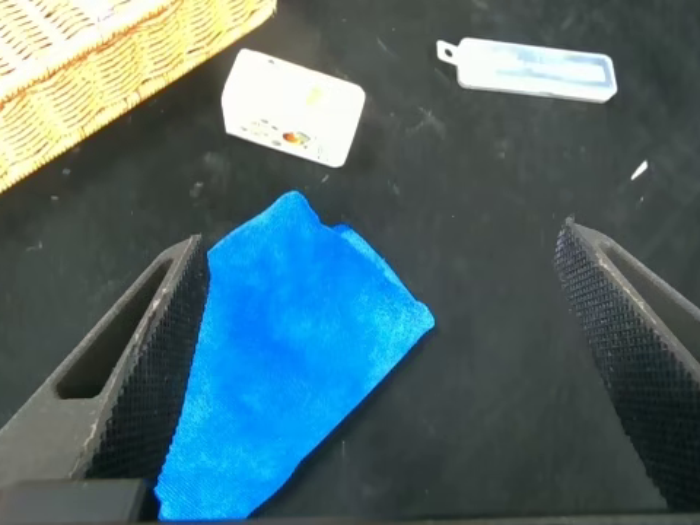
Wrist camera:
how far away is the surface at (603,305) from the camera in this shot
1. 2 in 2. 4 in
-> 2
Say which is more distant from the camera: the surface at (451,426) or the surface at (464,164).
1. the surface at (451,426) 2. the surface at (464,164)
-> 2
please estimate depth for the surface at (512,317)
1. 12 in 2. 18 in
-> 1
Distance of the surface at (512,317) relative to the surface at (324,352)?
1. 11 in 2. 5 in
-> 2
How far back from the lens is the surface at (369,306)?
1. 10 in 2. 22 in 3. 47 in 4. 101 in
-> 1
